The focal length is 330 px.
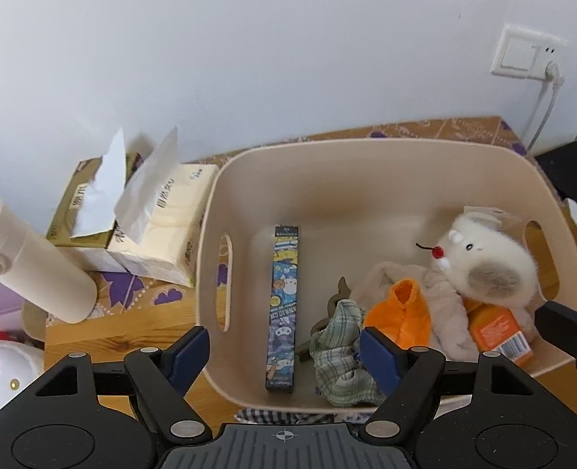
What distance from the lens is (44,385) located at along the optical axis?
0.213 feet

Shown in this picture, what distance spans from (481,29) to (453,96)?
130 mm

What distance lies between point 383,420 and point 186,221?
0.307 metres

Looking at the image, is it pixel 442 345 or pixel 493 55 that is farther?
pixel 493 55

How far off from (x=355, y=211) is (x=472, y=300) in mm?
164

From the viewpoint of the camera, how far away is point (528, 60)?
38.2 cm

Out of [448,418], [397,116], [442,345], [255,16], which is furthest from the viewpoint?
[397,116]

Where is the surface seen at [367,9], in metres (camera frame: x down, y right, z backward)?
(-0.276, 0.094, -0.317)

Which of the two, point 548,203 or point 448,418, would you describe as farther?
point 548,203

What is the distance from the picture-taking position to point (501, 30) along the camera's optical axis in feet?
1.118

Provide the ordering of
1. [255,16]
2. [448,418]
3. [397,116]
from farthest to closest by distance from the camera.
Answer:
[397,116] > [255,16] > [448,418]

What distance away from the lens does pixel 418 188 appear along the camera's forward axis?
1.040 feet

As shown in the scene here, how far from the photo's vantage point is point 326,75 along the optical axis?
388 millimetres

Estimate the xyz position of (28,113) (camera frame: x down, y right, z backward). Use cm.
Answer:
(-16.5, -32.9, -29.6)

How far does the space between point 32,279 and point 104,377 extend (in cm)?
28.8

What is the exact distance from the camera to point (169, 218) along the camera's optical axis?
1.110ft

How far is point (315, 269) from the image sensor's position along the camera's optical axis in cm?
34.6

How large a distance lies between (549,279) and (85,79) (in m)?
0.597

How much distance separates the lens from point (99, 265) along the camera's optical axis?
14.56 inches

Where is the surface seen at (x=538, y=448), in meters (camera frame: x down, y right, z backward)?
(0.042, 0.052, -0.041)

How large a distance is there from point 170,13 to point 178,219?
23.3 cm

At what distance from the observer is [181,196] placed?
35.4 cm
